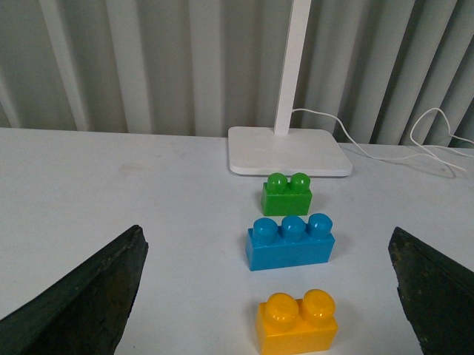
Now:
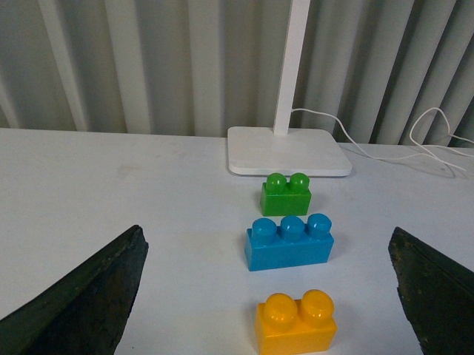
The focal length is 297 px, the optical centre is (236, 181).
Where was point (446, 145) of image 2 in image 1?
[447, 145]
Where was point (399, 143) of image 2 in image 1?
[399, 143]
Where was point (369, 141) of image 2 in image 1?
[369, 141]
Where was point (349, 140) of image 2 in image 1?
[349, 141]
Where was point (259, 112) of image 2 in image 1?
[260, 112]
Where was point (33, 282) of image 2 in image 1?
[34, 281]
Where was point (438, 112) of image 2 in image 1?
[438, 113]
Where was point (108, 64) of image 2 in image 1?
[109, 64]
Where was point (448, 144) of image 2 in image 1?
[448, 144]
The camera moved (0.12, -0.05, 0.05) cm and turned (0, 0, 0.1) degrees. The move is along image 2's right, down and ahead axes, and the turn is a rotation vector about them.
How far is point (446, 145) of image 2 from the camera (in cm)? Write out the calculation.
Match in image 1: (447, 145)
Lens distortion: small
Without the rotation = (447, 145) rotated by (0, 0, -0.1) degrees = (447, 145)
Parallax in x = 447 − 446 = 1 px, too small to triangulate
Estimated depth ≈ 64.7 cm
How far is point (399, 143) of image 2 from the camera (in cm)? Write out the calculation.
Match in image 1: (399, 143)
Lens distortion: small
Without the rotation = (399, 143) rotated by (0, 0, -0.1) degrees = (399, 143)
Parallax in x = 399 − 399 = 0 px, too small to triangulate
Estimated depth ≈ 66.5 cm
